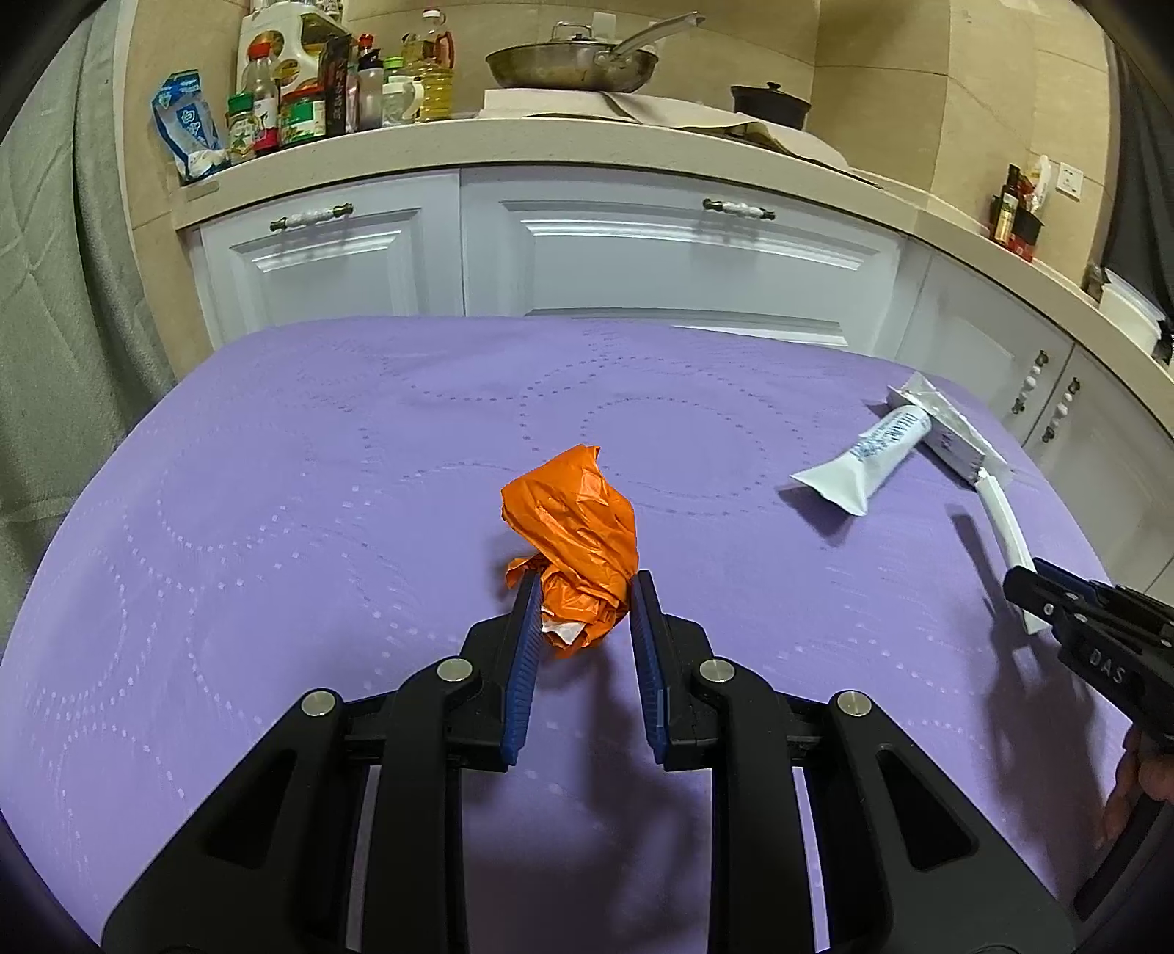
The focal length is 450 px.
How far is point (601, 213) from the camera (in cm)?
55.4
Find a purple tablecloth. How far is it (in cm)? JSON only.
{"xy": [293, 514], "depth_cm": 18.5}
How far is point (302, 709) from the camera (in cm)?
6.2
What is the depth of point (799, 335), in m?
0.762
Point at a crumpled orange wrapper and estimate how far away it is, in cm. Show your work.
Location: (573, 525)
Opposite edges: (528, 472), (614, 626)
Apparent size = sqrt((614 - 528)^2 + (626 - 472)^2) = 176 px
Real size ≈ 5.2 cm
Depth = focal length * real size / apparent size = 450 * 5.2 / 176 = 13.3 cm
